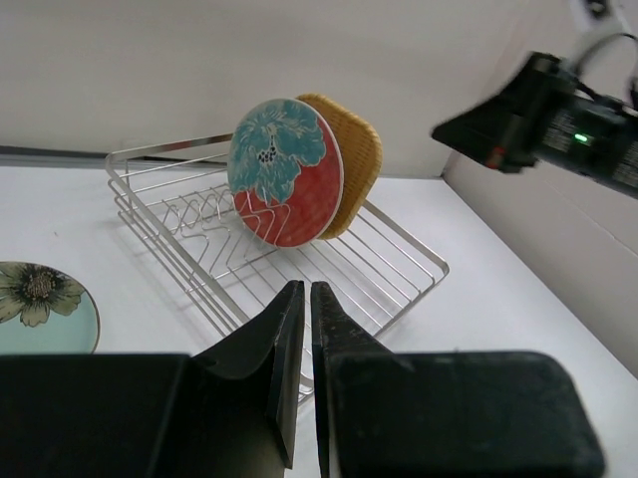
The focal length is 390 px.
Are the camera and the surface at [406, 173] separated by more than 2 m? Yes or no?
no
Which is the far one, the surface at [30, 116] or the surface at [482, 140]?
the surface at [30, 116]
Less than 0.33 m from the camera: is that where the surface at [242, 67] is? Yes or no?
no
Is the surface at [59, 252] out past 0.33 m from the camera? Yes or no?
yes
